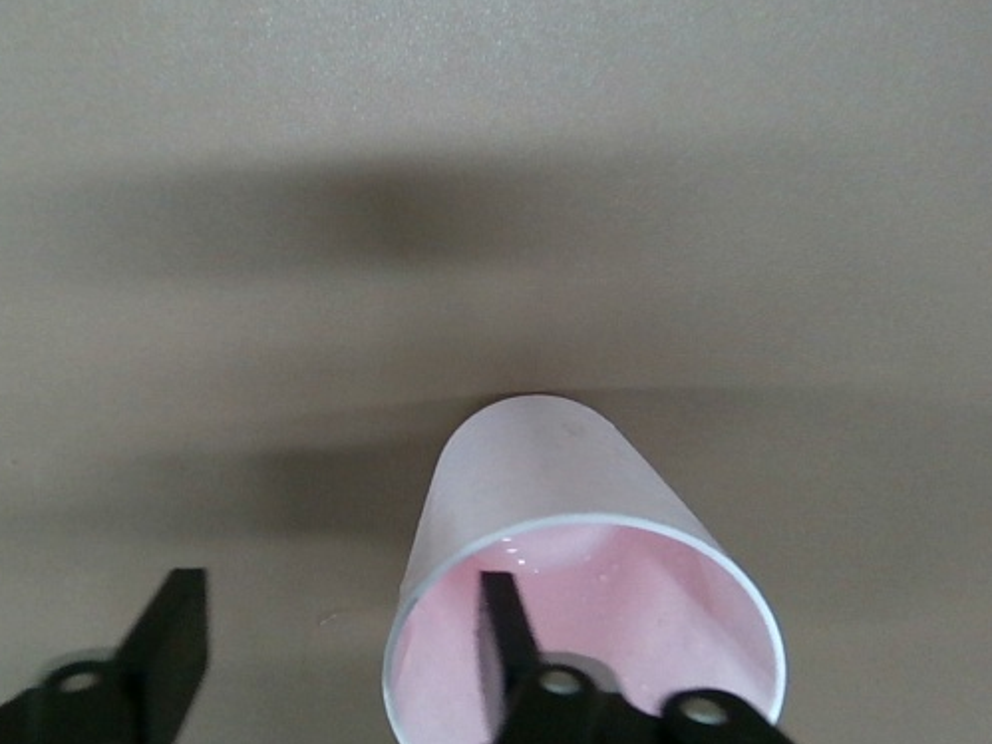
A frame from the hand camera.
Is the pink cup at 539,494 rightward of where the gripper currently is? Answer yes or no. yes
